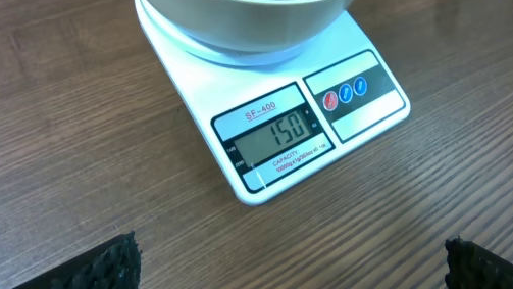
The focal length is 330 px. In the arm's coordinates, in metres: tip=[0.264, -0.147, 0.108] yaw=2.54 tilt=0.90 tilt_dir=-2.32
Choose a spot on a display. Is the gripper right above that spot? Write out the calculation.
Display: pixel (280, 134)
Going straight down, the gripper lands at: (260, 273)
Gap right in the picture ≈ 0.007 m
Gap up in the picture ≈ 0.086 m
Picture right, in the arm's axes = (cos(yaw), sin(yaw)) = (cos(2.54), sin(2.54)) = (-0.824, 0.566)
Picture up, in the arm's axes = (-sin(yaw), cos(yaw)) = (-0.566, -0.824)
Move = gap right × picture right + gap up × picture up = 0.007 × (-0.824, 0.566) + 0.086 × (-0.566, -0.824) = (-0.054, -0.067) m
New position = tip + move = (0.264, -0.147) + (-0.054, -0.067) = (0.210, -0.214) m
Length of the move = √((-0.054)² + (-0.067)²) = 0.086 m
Lined up (within 0.02 m)? 0.086 ≥ 0.02, so no
